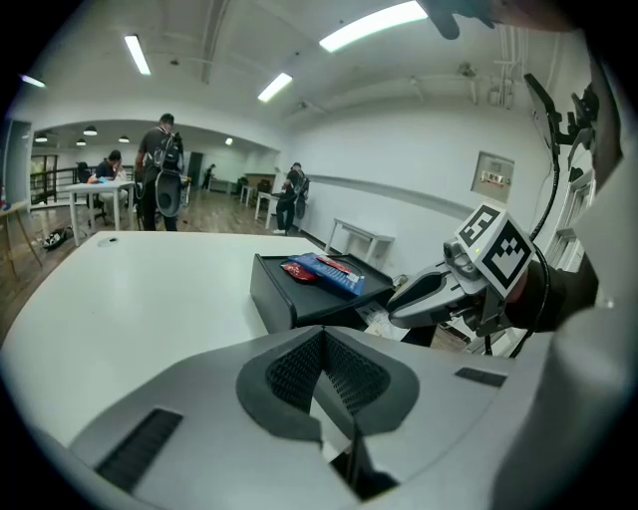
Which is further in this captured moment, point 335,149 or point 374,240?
point 335,149

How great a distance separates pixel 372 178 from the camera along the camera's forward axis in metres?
2.268

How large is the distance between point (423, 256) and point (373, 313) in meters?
2.033

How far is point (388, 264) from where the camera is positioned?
7.318 ft

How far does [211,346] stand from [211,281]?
0.144 metres

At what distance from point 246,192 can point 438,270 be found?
615.7 cm

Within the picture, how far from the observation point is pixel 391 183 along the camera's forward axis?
2056mm

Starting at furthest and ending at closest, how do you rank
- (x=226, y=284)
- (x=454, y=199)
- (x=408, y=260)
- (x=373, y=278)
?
(x=408, y=260) > (x=454, y=199) > (x=373, y=278) > (x=226, y=284)

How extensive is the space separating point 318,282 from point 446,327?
231.4 centimetres

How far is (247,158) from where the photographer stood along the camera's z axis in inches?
184.55

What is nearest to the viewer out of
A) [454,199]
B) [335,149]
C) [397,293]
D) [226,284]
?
[397,293]

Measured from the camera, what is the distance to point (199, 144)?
343.4 cm

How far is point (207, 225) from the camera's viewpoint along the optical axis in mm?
2434

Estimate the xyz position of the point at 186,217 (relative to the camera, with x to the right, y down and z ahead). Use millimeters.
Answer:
(-2753, -744, 2452)

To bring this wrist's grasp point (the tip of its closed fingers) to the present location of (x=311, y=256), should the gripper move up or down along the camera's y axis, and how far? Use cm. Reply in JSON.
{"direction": "up", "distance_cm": 4.9}

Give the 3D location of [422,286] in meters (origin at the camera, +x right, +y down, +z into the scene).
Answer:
(0.152, 0.049, 0.201)

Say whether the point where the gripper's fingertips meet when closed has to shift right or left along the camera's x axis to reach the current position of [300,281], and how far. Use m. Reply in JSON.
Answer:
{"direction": "left", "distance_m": 0.038}

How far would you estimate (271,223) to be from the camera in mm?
3639

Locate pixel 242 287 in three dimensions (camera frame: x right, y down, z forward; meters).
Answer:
(-0.152, 0.065, 0.269)

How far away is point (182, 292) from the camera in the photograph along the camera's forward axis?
199mm

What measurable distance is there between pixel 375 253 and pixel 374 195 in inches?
37.51

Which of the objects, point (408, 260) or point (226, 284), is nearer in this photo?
point (226, 284)

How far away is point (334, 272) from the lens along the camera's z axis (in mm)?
247

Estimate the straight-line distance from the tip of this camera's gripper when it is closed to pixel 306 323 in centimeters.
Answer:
5.6

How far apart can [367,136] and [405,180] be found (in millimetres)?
1138

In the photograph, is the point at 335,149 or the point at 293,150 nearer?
the point at 335,149

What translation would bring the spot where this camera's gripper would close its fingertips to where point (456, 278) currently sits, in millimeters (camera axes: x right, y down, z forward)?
(155, -24, 36)
